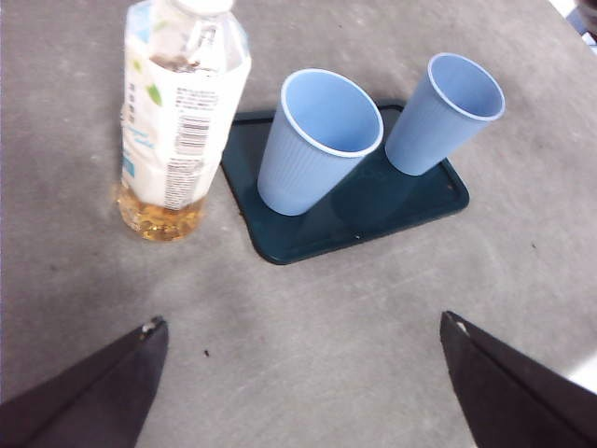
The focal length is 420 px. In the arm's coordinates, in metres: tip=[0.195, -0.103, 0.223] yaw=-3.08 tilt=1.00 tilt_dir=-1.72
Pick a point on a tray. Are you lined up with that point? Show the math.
Tray: at (410, 200)
Going straight down, the gripper lands at: (212, 437)
Offset right in the picture ≈ 0.180 m
Offset up in the picture ≈ 0.233 m
Picture right, in the arm's axes = (cos(yaw), sin(yaw)) = (cos(-3.08), sin(-3.08)) = (-0.998, -0.062)
Picture up, in the arm's axes = (-sin(yaw), cos(yaw)) = (0.062, -0.998)
Move = offset right × picture right + offset up × picture up = 0.180 × (-0.998, -0.062) + 0.233 × (0.062, -0.998) = (-0.165, -0.244) m
Target = tip + move = (0.195, -0.103) + (-0.165, -0.244) = (0.030, -0.347) m
Length of the move = √((-0.165)² + (-0.244)²) = 0.295 m
Lined up (within 0.02 m)? 0.295 ≥ 0.02, so no
